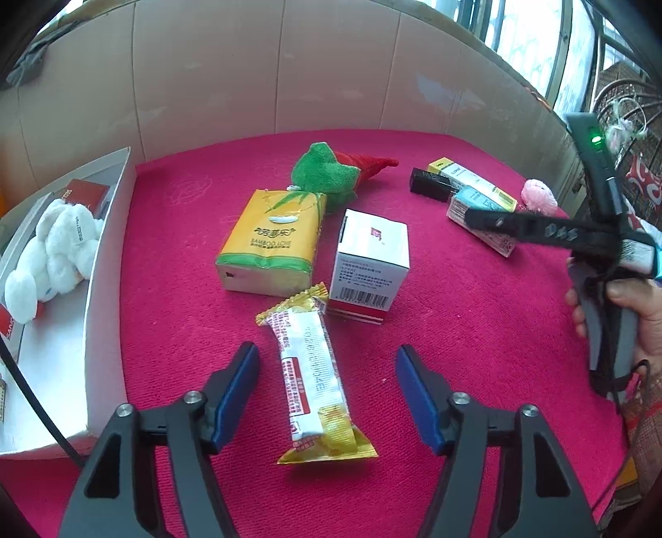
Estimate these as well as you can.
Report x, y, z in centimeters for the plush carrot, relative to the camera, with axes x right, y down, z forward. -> (0.3, -7.8, 17.0)
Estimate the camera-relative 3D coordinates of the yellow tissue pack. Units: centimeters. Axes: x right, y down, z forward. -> (-3.1, -2.2, 13.6)
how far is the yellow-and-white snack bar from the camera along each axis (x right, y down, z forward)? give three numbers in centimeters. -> (-0.4, 3.7, 9.7)
